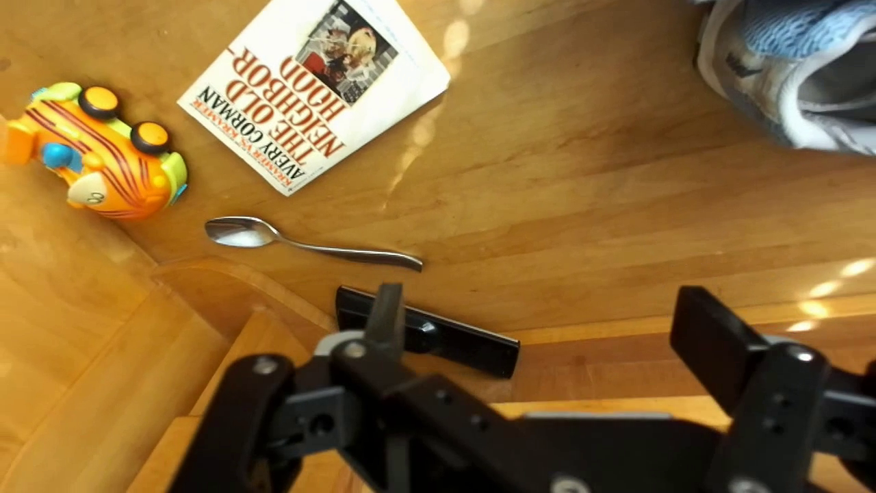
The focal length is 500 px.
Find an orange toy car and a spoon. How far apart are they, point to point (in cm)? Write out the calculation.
Orange toy car: pixel (110, 155), depth ≈ 39.6 cm
Spoon: pixel (243, 232), depth ≈ 47.1 cm
Offset in the image plane ≈ 9.5 cm
Depth offset = 47.1 − 39.6 = 7.5 cm
Distance = √(offset in the image plane² + depth offset²) = √(9.5² + 7.5²) = 12.1 cm
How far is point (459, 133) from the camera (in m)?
0.365
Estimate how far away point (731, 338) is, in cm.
12.8
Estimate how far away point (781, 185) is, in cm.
33.7
